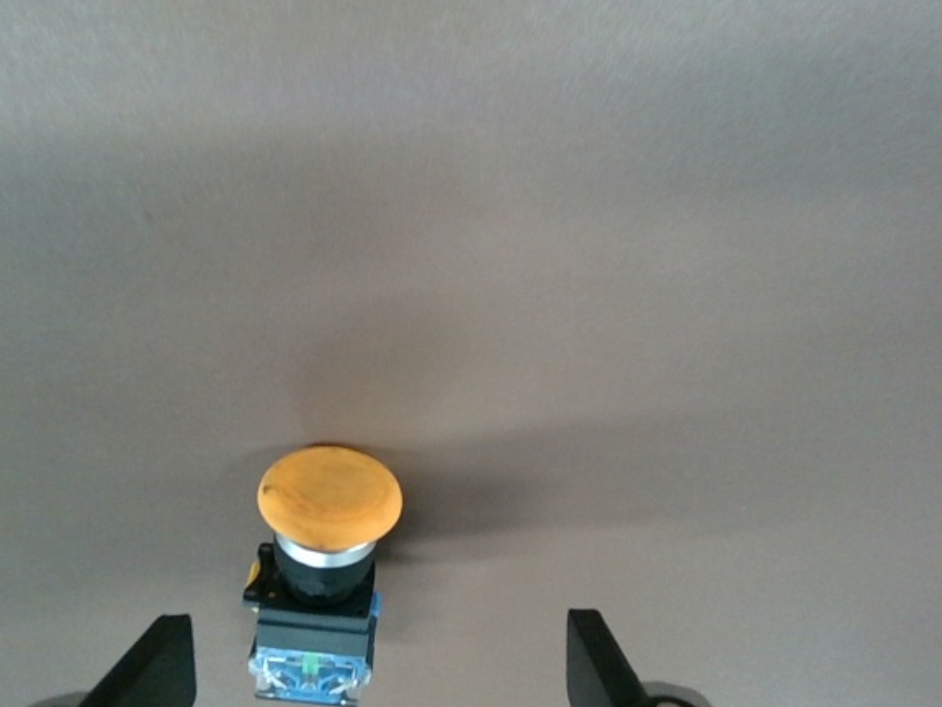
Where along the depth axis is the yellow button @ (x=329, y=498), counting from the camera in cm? 16.9 centimeters.
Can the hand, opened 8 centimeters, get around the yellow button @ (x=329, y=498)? Yes.
